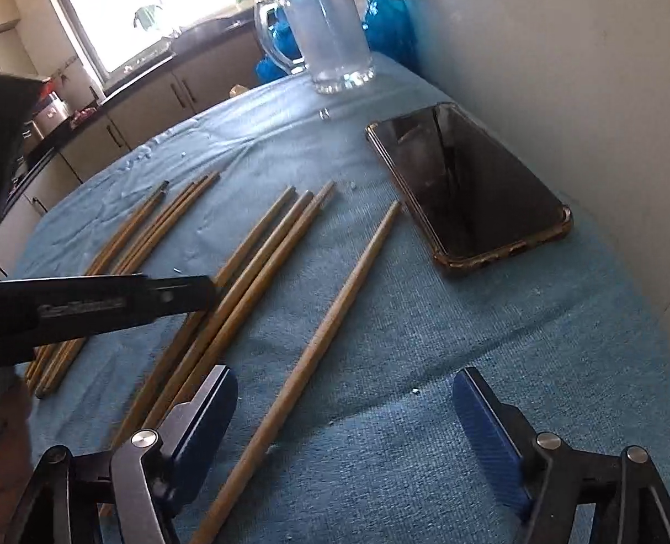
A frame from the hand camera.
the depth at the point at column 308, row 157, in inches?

around 10.7 in

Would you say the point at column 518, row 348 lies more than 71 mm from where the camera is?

yes

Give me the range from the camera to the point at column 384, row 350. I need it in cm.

around 14.7 cm

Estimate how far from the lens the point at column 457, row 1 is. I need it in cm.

around 33.2 cm

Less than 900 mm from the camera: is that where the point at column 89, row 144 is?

no

